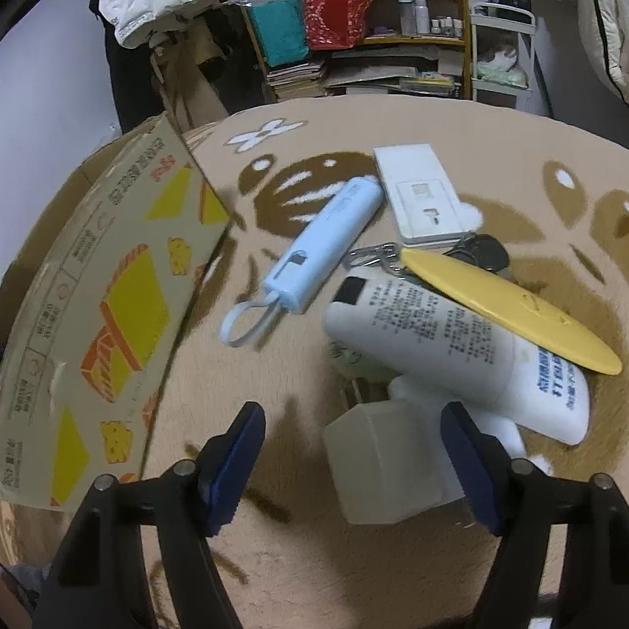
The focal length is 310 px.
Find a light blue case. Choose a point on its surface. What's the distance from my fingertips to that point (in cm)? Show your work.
Where the fingertips would meet: pixel (356, 411), depth ≈ 12.9 cm
Light blue case: pixel (325, 247), depth ≈ 18.0 cm
Ahead = object depth - fingertip depth = 18.0 - 12.9 = 5.1 cm
Right of the fingertips ≈ -1.9 cm
Down from the fingertips ≈ -8.5 cm
Distance = sqrt(ahead^2 + right^2 + down^2) = sqrt(5.1^2 + (-1.9)^2 + (-8.5)^2) = 10.1 cm
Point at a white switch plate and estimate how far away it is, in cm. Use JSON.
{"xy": [418, 192], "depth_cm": 19.7}
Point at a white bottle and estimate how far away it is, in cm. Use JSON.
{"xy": [458, 345], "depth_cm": 11.3}
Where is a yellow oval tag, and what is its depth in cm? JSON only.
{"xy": [507, 306], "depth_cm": 12.9}
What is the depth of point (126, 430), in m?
0.147
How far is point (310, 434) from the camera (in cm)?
15.0
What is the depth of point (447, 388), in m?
0.115
